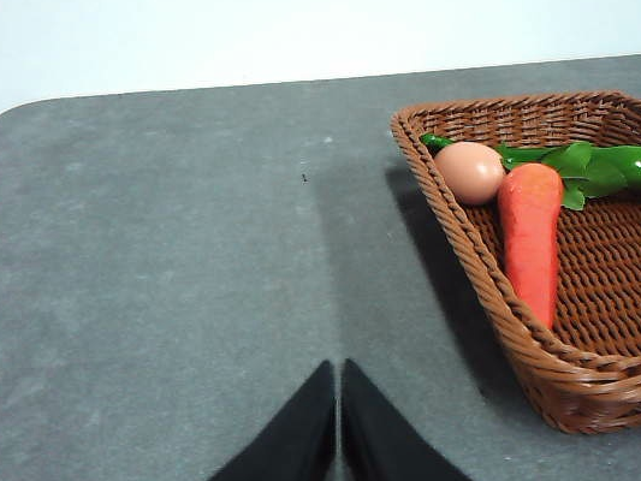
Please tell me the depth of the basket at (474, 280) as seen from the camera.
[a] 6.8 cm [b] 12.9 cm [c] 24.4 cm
[c]
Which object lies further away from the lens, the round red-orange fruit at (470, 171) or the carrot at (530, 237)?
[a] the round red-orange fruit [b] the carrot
[a]
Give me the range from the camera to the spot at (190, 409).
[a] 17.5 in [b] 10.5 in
[b]
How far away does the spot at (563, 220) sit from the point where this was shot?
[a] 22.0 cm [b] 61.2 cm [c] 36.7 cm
[c]
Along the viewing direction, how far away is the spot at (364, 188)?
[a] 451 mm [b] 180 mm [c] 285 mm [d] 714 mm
[a]
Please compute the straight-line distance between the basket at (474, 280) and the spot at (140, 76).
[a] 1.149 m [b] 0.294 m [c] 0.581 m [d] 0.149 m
[c]
